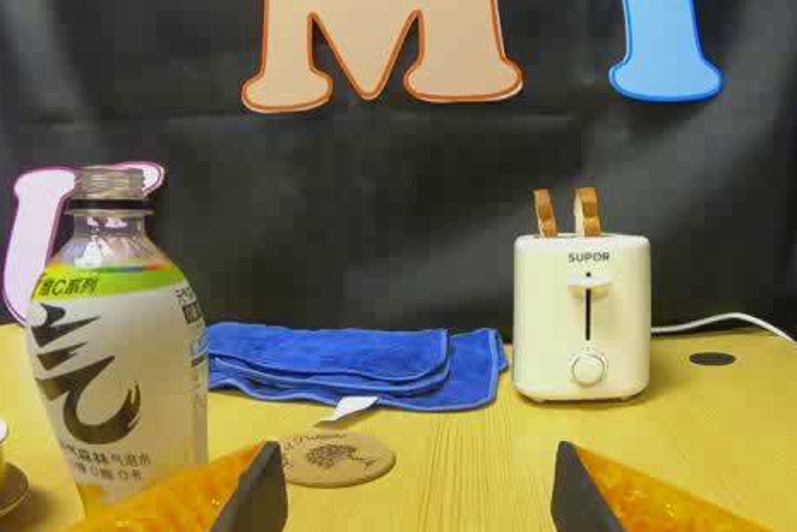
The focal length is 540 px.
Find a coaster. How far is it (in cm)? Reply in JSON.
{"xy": [335, 457], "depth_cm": 37.5}
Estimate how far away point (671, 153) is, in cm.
59.0
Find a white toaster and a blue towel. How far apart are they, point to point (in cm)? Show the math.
White toaster: pixel (578, 268), depth ~ 45.7 cm
Blue towel: pixel (281, 354), depth ~ 56.0 cm
Gap in the image plane ~ 31.5 cm
Depth gap = 56.0 - 45.7 = 10.3 cm
Total distance = sqrt(gap in the image plane**2 + depth gap**2) = sqrt(31.5**2 + 10.3**2) = 33.1 cm
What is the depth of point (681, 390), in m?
0.460
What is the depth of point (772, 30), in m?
0.579
